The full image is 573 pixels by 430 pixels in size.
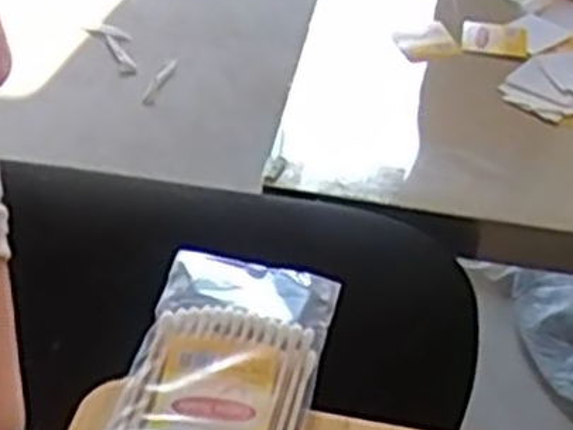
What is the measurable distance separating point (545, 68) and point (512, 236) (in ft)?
0.52

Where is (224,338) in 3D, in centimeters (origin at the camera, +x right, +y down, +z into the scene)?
(-2.3, 4.6, 36.2)

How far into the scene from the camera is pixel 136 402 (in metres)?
0.34

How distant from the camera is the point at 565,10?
0.69 m

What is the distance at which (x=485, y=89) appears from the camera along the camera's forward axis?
2.052 feet

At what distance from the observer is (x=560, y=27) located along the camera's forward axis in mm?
674

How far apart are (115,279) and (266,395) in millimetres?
179

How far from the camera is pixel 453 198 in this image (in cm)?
53.3

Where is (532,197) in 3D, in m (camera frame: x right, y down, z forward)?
(0.136, -0.010, 0.540)

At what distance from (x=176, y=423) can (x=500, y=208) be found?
10.28 inches

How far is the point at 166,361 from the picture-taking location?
0.35 m

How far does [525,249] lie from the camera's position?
0.53 metres

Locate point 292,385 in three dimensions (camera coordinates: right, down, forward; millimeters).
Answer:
(2, 62, 351)

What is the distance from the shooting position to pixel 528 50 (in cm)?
65.1

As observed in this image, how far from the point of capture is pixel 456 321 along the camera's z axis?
0.52 meters

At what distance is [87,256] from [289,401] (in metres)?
0.19
